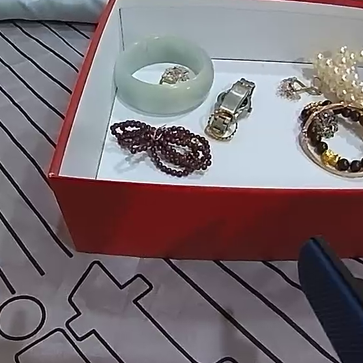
### is point (x=234, y=49) more distant from the lens than the watch seen at (x=231, y=107)
(yes/no)
yes

### which one is more distant point (x=31, y=123) or point (x=83, y=155)
point (x=31, y=123)

### How far does the red box seen at (x=273, y=219) lie from the point of view of this shot, in cm?
about 17.6 cm

### For point (x=128, y=133) and point (x=148, y=256), which is farther from the camera?
point (x=128, y=133)

### What's the spatial distance between the watch seen at (x=231, y=107) and point (x=148, y=256), in cm?
about 11.7 cm

### How far would I have to move to get from the red box seen at (x=273, y=219) to point (x=83, y=155) in a straight line, in cm?
about 10.4 cm

### Camera-to-point (x=195, y=231) range, in cm?
about 18.5 cm

### Camera distance of point (x=312, y=317), in cm?
about 19.1 cm

